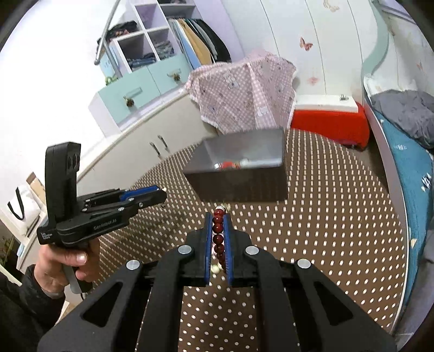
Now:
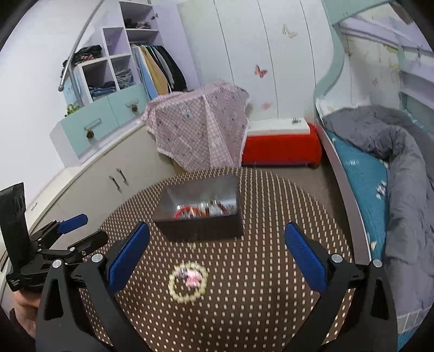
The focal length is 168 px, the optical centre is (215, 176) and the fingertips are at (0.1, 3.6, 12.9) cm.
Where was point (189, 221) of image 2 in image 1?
[226, 173]
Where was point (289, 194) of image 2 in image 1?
[341, 158]
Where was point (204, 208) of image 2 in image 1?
[245, 165]
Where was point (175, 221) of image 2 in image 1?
[210, 172]
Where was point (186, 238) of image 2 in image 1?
[220, 198]
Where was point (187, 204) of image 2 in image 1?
[226, 161]
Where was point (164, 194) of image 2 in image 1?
[201, 148]
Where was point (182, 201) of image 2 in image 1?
[222, 159]
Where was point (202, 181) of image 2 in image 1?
[243, 135]
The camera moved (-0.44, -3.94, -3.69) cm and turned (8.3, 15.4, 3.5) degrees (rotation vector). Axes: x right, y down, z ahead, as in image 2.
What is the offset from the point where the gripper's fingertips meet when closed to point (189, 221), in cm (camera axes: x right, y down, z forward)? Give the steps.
In image 1: (226, 173)
Lens distortion: too large to triangulate
Depth by eye ≈ 24.1 cm
Right of the camera ≈ -3.9 cm
Down from the camera ≈ 6.7 cm
From the fingertips = (right, down, depth) − fingertips = (-3.9, 6.7, 24.1) − (0.1, 3.6, 12.9) = (-4.0, 3.1, 11.2) cm
Between the fingers? no
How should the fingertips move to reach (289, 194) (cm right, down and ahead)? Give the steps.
In image 1: (341, 158)
Lens distortion: too large to triangulate
Depth by eye ≈ 31.3 cm
Right of the camera ≈ 14.8 cm
Down from the camera ≈ 3.6 cm
From the fingertips = (right, down, depth) − fingertips = (14.8, 3.6, 31.3) − (0.1, 3.6, 12.9) = (14.7, 0.0, 18.4) cm
Between the fingers? no
